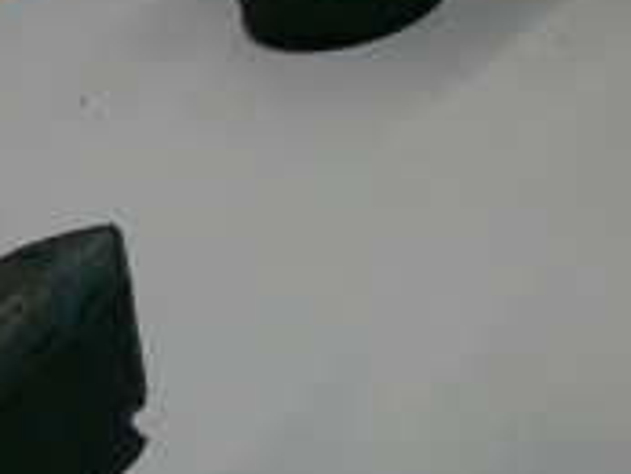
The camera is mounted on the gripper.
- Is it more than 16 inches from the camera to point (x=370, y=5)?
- No.
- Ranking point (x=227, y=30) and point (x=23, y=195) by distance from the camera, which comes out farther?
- Point (x=227, y=30).
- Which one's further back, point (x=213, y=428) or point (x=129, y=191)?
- My answer is point (x=129, y=191).
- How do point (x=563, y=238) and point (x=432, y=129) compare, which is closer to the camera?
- That's point (x=563, y=238).
